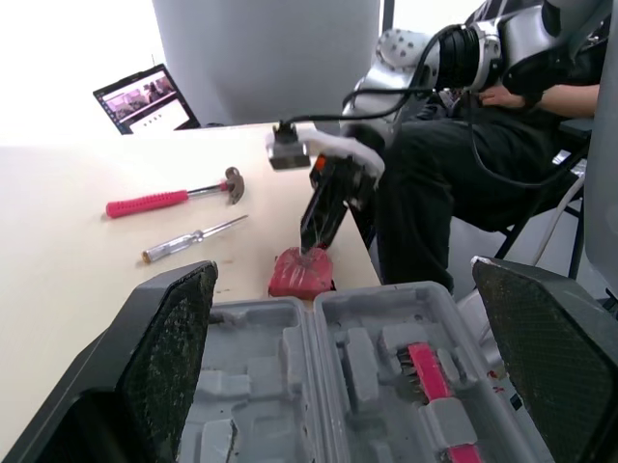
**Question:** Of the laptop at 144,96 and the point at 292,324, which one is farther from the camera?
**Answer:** laptop at 144,96

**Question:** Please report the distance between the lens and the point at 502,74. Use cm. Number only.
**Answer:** 35.2

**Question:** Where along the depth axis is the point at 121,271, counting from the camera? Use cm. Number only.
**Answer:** 38.4

